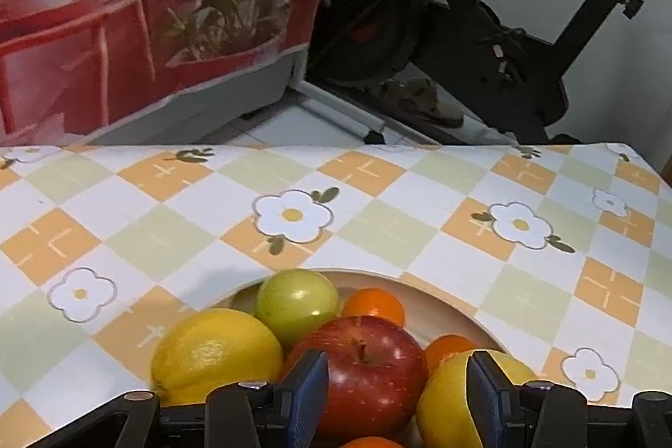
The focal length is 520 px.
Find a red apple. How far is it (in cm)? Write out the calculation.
Pixel: (376, 364)
Edges: (331, 321), (392, 433)
Span in pixels = √((392 − 331)² + (433 − 321)²) = 128 px
Physical span ≈ 5.6 cm
Depth = focal length × physical span ÷ span in pixels = 520 × 5.6 ÷ 128 = 22.8 cm
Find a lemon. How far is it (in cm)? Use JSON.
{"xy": [217, 348], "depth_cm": 20.8}
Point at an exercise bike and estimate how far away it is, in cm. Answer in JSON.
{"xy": [379, 21], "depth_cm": 123.7}
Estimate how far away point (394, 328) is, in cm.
23.6
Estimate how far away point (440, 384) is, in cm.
20.9
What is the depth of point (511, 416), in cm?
10.7
